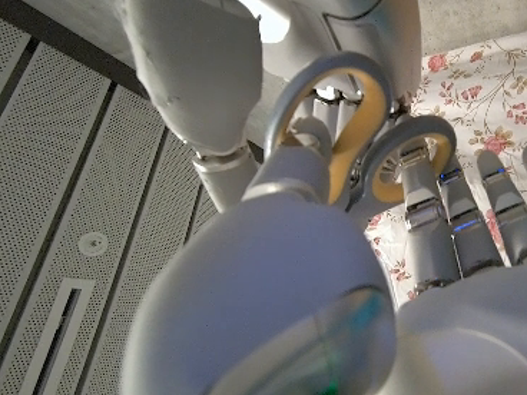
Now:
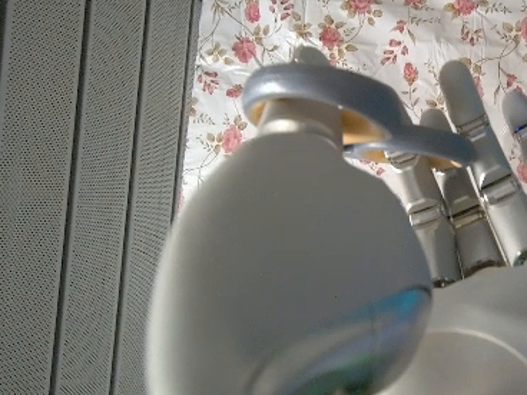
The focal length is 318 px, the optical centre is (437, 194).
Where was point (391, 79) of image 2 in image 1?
hidden
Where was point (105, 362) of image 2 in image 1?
out of view
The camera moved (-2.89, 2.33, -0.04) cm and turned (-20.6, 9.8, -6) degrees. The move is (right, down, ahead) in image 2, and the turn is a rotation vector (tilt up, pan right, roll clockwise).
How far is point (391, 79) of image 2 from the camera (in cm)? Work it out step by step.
In image 1: hidden, so can't triangulate
Depth by eye ≈ 72.8 cm
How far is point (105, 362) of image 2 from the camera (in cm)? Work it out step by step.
In image 1: out of view, so can't triangulate
Depth by eye ≈ 125.5 cm
